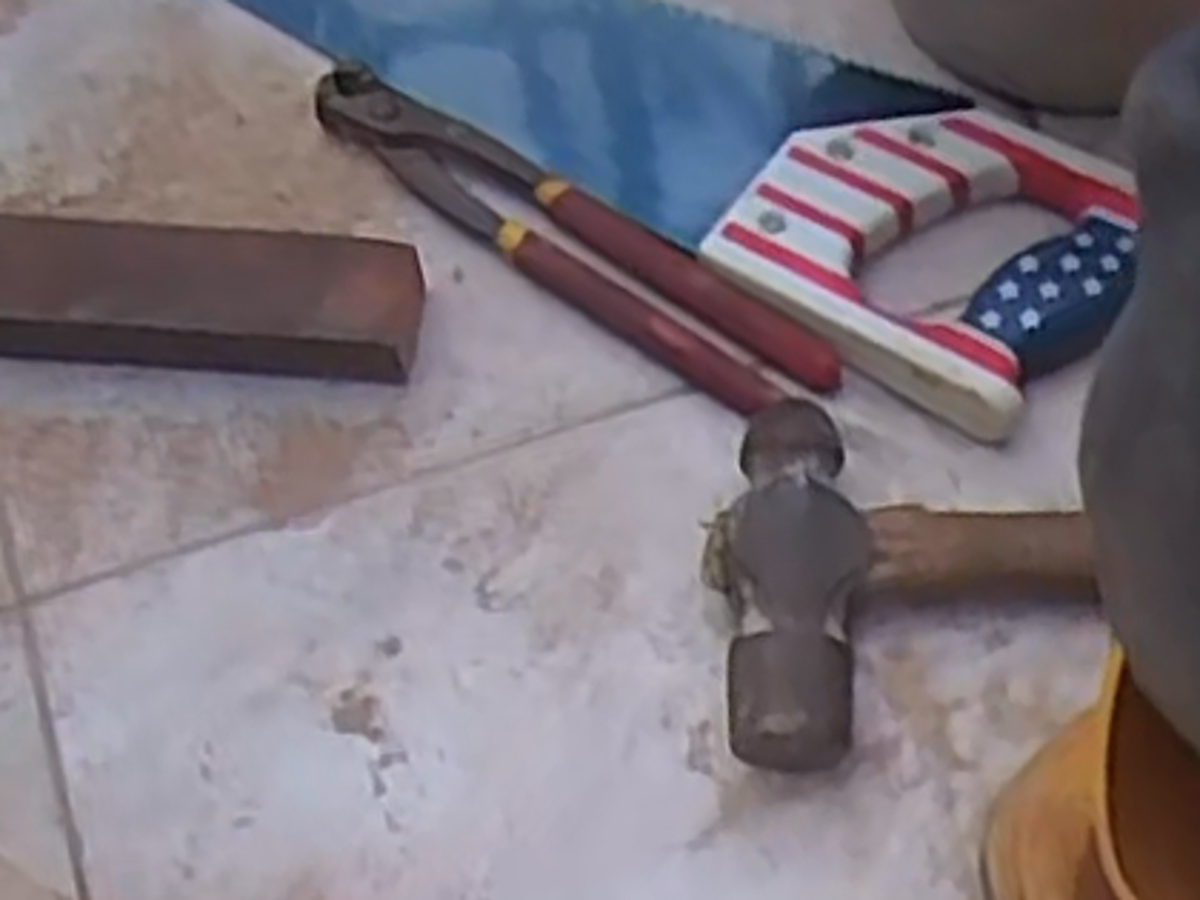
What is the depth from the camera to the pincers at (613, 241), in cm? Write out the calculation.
Opposite edges: (328, 71), (826, 394)
Real span parallel to the image plane ≈ 21.3 cm
Span in pixels = √((826 − 328)² + (394 − 71)²) = 594 px
Focal length ≈ 1780 px
Depth = focal length × real span / span in pixels = 1780 × 21.3 / 594 = 63.8 cm
